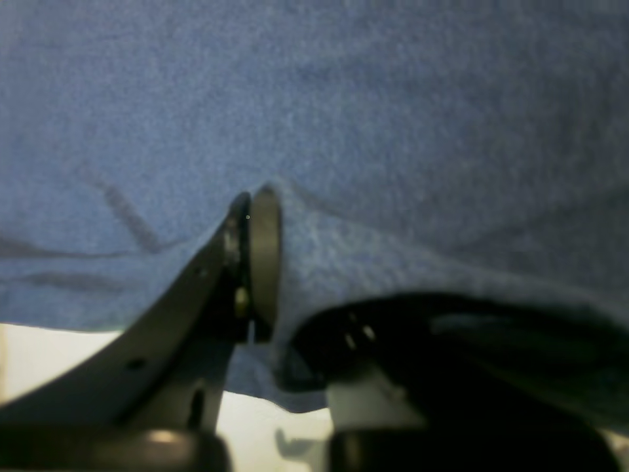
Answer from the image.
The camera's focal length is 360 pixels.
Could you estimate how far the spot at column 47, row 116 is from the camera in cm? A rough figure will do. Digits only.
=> 34
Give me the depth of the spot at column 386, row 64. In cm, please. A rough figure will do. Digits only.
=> 21
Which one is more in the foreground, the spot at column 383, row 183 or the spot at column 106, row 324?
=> spot at column 383, row 183
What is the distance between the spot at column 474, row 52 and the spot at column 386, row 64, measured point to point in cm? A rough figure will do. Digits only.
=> 5
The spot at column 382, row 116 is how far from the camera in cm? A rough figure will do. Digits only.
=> 21
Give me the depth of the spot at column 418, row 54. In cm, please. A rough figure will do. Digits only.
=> 20
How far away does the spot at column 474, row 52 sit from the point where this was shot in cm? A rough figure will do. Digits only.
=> 19
